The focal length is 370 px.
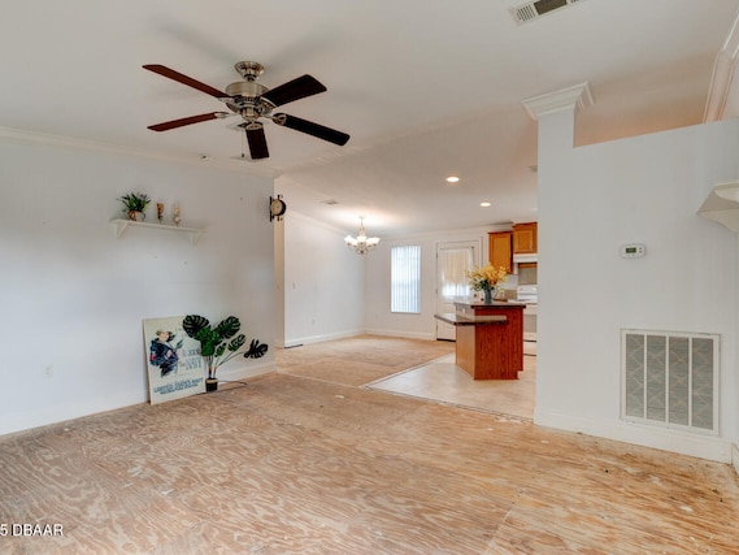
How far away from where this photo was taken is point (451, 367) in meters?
5.45

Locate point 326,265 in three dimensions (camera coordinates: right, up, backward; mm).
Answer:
(-952, 260, -8353)

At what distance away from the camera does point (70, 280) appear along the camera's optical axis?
356 cm

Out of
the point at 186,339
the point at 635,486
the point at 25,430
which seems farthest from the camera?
the point at 186,339

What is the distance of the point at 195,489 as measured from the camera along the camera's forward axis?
2.27m

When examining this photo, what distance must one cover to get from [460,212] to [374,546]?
19.4 feet

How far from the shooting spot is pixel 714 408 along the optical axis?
2507mm

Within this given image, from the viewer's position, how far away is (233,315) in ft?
15.6

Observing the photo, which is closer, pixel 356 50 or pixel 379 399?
pixel 356 50

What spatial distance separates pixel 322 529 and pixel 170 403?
2.76 meters

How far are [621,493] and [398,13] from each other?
303 centimetres

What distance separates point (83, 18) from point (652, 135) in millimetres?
3730

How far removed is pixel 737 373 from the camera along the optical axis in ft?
7.86

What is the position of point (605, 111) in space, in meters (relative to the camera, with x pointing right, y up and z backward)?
(2.15, 1.51, -3.35)

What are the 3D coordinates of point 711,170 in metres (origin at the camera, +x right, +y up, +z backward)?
(2.33, 0.73, -2.51)

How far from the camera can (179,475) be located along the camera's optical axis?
2436 millimetres

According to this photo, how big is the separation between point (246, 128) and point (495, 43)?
5.72 feet

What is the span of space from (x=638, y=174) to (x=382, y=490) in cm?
285

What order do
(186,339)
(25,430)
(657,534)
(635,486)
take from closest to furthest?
(657,534), (635,486), (25,430), (186,339)

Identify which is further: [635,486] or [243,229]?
[243,229]

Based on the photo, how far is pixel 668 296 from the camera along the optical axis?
2651 mm

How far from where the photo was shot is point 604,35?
90.2 inches

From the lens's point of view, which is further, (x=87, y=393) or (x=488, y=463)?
(x=87, y=393)
